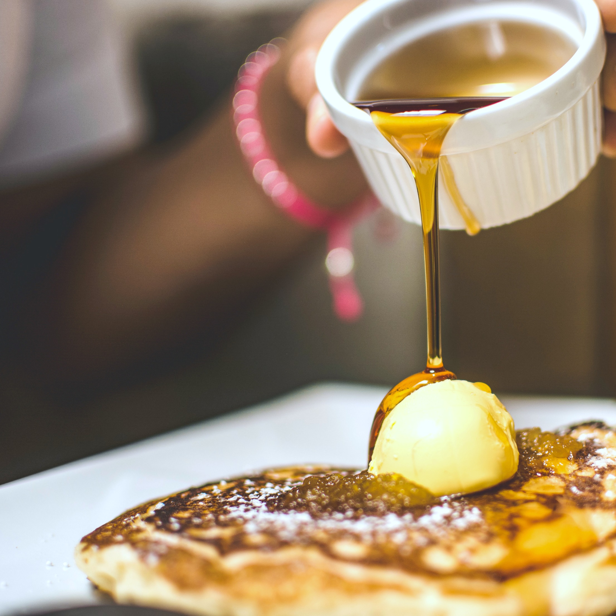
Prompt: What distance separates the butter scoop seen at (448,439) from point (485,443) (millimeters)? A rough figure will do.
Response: 9mm

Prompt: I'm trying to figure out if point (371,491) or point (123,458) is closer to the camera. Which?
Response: point (371,491)

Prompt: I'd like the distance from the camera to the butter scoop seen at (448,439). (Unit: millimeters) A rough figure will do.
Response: 216mm

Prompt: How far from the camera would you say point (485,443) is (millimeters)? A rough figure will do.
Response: 217mm

